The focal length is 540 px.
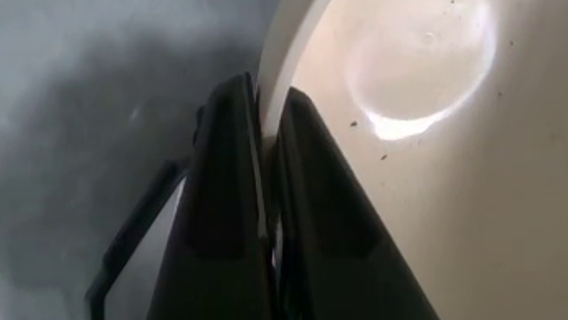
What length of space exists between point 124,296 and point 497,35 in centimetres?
42.6

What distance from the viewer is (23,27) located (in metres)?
0.617

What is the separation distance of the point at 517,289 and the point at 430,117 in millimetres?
56

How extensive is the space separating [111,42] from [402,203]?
579 mm

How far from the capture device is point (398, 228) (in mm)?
171

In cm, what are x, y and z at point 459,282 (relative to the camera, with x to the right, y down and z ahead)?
(5.1, 3.6, 16.9)

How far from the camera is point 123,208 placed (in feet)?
2.376

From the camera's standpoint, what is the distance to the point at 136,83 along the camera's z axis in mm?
690

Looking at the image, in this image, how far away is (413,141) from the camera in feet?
0.570

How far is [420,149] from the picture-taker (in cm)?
17.5

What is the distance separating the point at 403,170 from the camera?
0.173m

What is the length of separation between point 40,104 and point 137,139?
133mm

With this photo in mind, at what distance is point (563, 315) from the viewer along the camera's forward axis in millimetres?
164

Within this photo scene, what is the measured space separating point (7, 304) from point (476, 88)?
71.2 cm

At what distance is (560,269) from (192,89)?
60.3 centimetres

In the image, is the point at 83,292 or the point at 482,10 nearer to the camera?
the point at 482,10

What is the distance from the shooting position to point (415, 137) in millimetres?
174

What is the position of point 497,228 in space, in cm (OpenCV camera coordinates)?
(6.5, 2.1, 17.6)

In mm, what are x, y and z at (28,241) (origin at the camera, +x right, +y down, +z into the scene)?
(-338, 109, 687)

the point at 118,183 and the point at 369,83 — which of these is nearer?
the point at 369,83

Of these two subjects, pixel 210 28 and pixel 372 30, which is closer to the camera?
pixel 372 30
